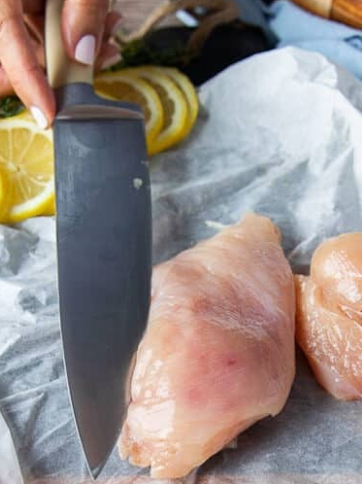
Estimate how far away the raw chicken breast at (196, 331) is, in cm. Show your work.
Opposite edges: (239, 220), (187, 476)
True size ≈ 11.8 cm
Size in the image = √((239 − 187)² + (476 − 220)²) = 261 px
Focal length ≈ 1040 px
Distance from the camera = focal length × true size / size in the image = 1040 × 11.8 / 261 = 47.0 cm
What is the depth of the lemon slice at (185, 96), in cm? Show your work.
Opposite edges: (164, 69), (188, 134)
True size ≈ 4.0 cm
Size in the image = √((188 − 164)² + (134 − 69)²) = 69 px
Distance from the camera = focal length × true size / size in the image = 1040 × 4.0 / 69 = 60.3 cm
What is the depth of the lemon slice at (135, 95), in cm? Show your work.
Opposite edges: (99, 75), (155, 138)
True size ≈ 4.8 cm
Size in the image = √((155 − 99)² + (138 − 75)²) = 84 px
Distance from the camera = focal length × true size / size in the image = 1040 × 4.8 / 84 = 59.4 cm
